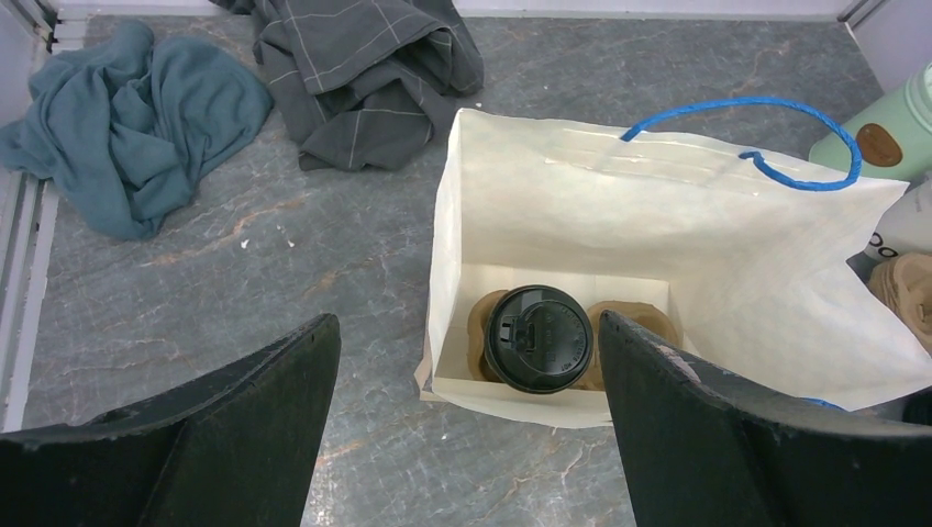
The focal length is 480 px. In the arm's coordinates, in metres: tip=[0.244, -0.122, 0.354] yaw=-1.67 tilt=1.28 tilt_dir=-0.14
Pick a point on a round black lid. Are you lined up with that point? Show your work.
Round black lid: pixel (539, 329)
Where the gripper would land, going straight down: (421, 416)
Gap right in the image ≈ 0.086 m
Gap up in the image ≈ 0.056 m
Image right, in the arm's axes = (cos(yaw), sin(yaw)) = (cos(-1.67), sin(-1.67)) = (-0.099, -0.995)
Image up, in the arm's axes = (-sin(yaw), cos(yaw)) = (0.995, -0.099)
Move = gap right * image right + gap up * image up = 0.086 * (-0.099, -0.995) + 0.056 * (0.995, -0.099) = (0.047, -0.091) m
Goal = tip + move = (0.244, -0.122) + (0.047, -0.091) = (0.291, -0.213) m
Distance to move = sqrt(0.047^2 + (-0.091)^2) = 0.102 m
Lined up (within 0.02 m)? 0.102 >= 0.02, so no
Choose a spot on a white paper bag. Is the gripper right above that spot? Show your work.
White paper bag: pixel (648, 220)
Where the gripper would land, going straight down: (421, 416)
Gap right in the image ≈ 0.167 m
Gap up in the image ≈ 0.135 m
Image right, in the arm's axes = (cos(yaw), sin(yaw)) = (cos(-1.67), sin(-1.67)) = (-0.099, -0.995)
Image up, in the arm's axes = (-sin(yaw), cos(yaw)) = (0.995, -0.099)
Move = gap right * image right + gap up * image up = 0.167 * (-0.099, -0.995) + 0.135 * (0.995, -0.099) = (0.118, -0.180) m
Goal = tip + move = (0.244, -0.122) + (0.118, -0.180) = (0.362, -0.302) m
Distance to move = sqrt(0.118^2 + (-0.180)^2) = 0.215 m
Lined up (within 0.02 m)? 0.215 >= 0.02, so no
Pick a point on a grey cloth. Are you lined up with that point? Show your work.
Grey cloth: pixel (367, 60)
Where the gripper would land, going straight down: (421, 416)
Gap right in the image ≈ -0.073 m
Gap up in the image ≈ 0.350 m
Image right, in the arm's axes = (cos(yaw), sin(yaw)) = (cos(-1.67), sin(-1.67)) = (-0.099, -0.995)
Image up, in the arm's axes = (-sin(yaw), cos(yaw)) = (0.995, -0.099)
Move = gap right * image right + gap up * image up = -0.073 * (-0.099, -0.995) + 0.350 * (0.995, -0.099) = (0.355, 0.038) m
Goal = tip + move = (0.244, -0.122) + (0.355, 0.038) = (0.599, -0.084) m
Distance to move = sqrt(0.355^2 + 0.038^2) = 0.357 m
Lined up (within 0.02 m)? 0.357 >= 0.02, so no
